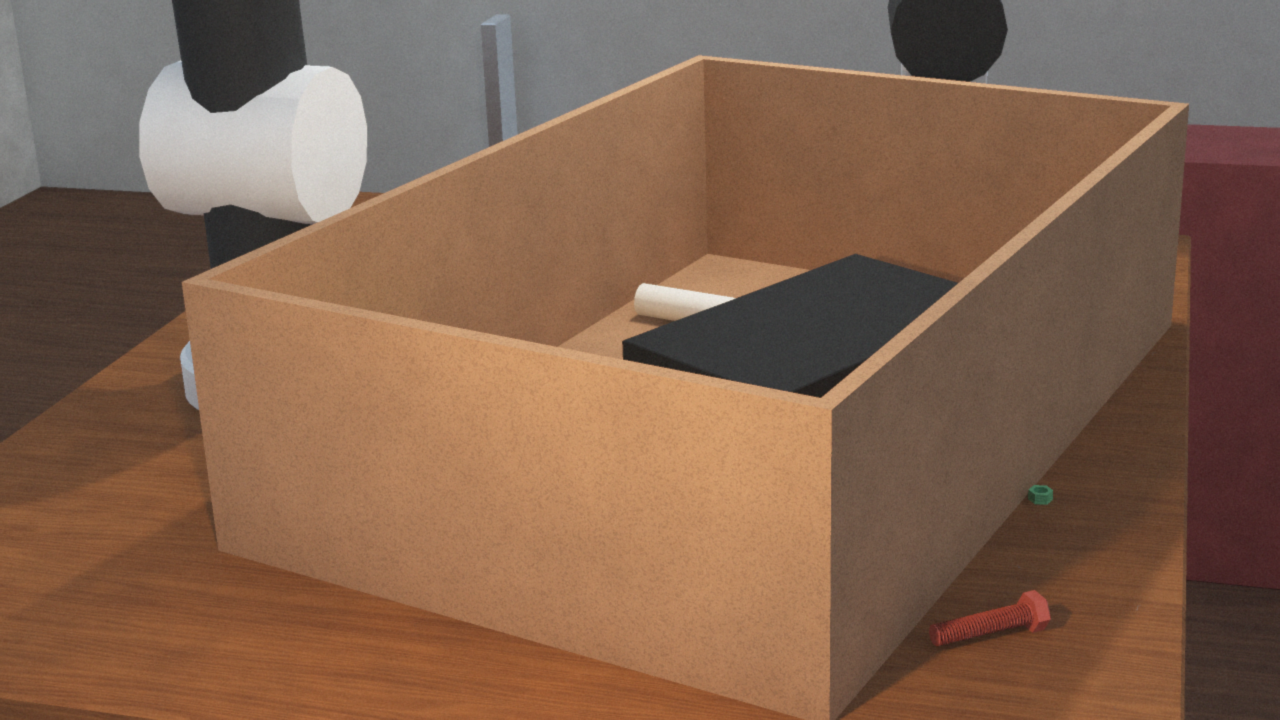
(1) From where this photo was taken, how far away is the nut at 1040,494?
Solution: 1.110 m.
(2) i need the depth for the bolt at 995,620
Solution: 0.965 m.
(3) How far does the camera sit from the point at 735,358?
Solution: 1.200 m.
